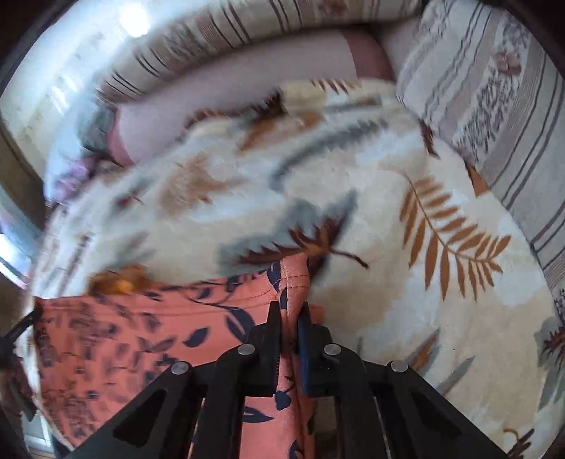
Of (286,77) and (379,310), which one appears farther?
(286,77)

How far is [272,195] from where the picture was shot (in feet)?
0.809

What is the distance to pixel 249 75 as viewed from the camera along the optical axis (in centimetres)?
34.7

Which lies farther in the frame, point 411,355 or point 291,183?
point 291,183

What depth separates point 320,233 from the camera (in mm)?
202

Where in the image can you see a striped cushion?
[494,99]

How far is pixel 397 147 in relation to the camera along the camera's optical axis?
22.7cm

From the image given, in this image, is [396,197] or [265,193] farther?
[265,193]

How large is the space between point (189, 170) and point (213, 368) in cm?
35.1

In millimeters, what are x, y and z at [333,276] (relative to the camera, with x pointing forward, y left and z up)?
(174, -38, -23)

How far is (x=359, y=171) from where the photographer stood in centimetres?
22.5

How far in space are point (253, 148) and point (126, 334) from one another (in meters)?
0.317

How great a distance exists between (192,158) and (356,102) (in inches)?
13.08

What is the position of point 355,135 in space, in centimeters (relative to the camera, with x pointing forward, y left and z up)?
(28.1, -10.3, 17.0)

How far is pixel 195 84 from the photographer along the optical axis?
353 millimetres

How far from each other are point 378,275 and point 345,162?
0.505 feet

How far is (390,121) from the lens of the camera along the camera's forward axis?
286mm

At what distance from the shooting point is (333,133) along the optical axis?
0.297m
